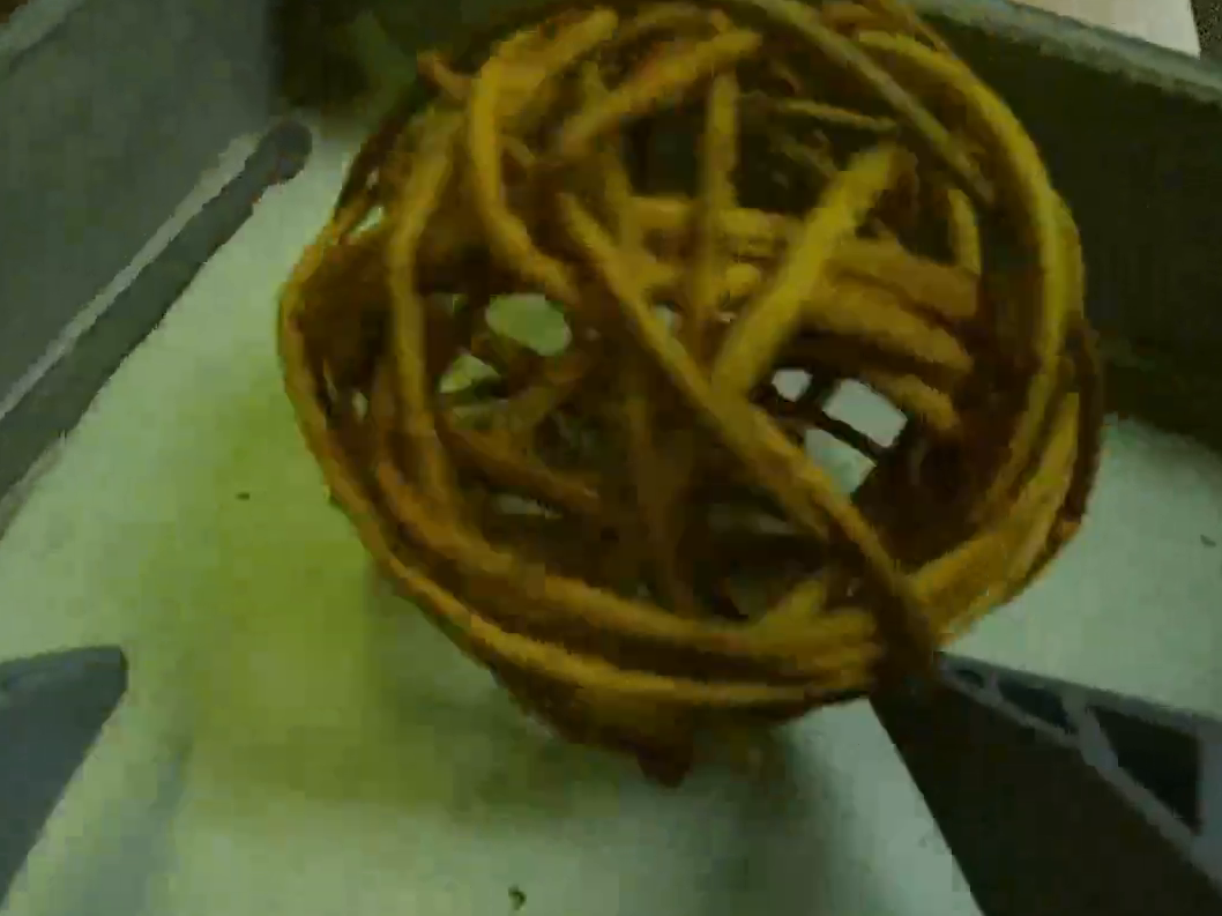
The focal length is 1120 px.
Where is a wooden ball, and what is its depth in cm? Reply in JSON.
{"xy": [692, 359], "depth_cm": 8.5}
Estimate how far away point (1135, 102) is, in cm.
12.4
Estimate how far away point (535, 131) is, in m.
0.095
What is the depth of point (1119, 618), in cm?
13.2
